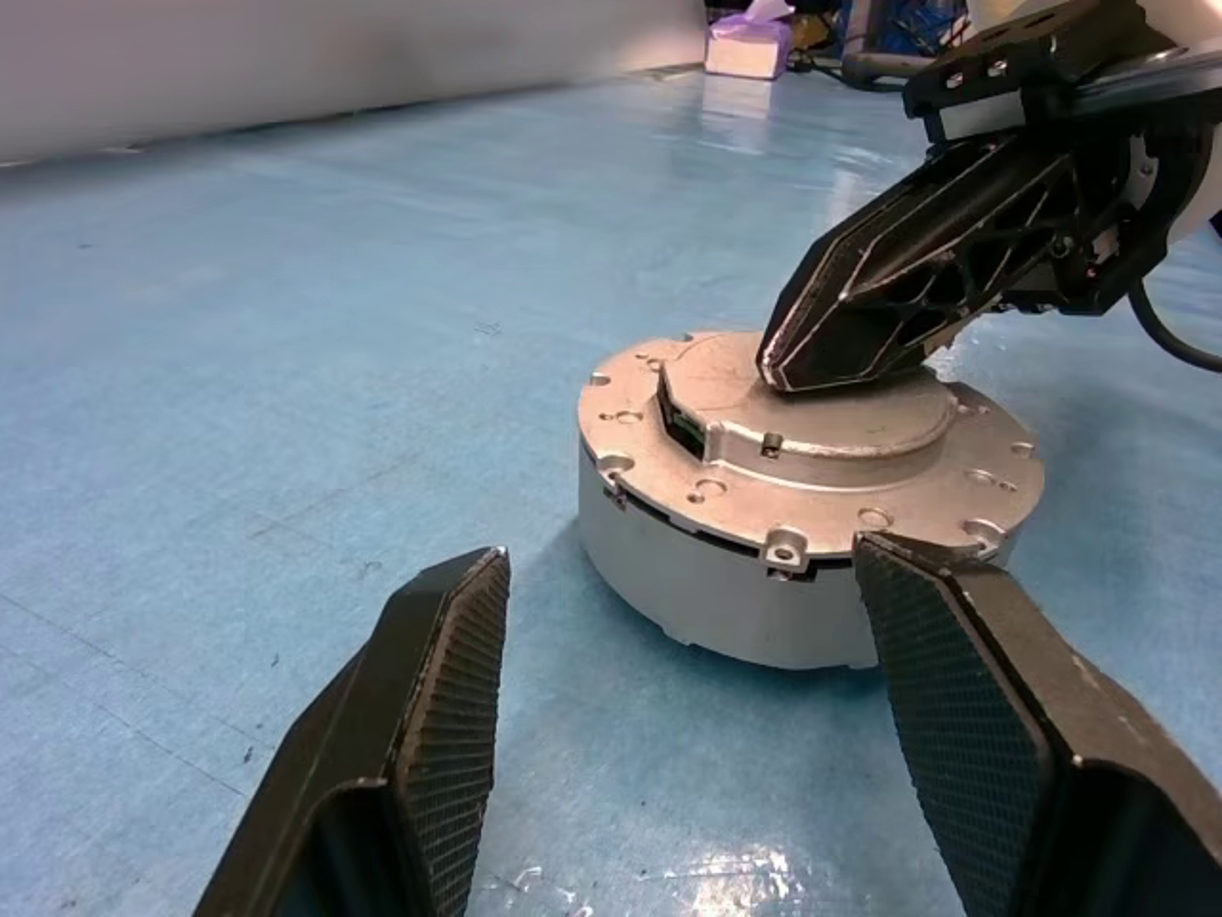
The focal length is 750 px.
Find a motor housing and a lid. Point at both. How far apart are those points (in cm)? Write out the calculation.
Motor housing: pixel (764, 585), depth ≈ 12.6 cm
Lid: pixel (860, 430), depth ≈ 13.5 cm
Gap in the image plane ≈ 3.3 cm
Depth gap = 13.5 - 12.6 = 0.9 cm
Total distance = sqrt(gap in the image plane^2 + depth gap^2) = sqrt(3.3^2 + 0.9^2) = 3.4 cm
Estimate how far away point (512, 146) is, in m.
0.549
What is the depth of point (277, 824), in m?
0.061
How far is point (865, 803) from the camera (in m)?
0.127
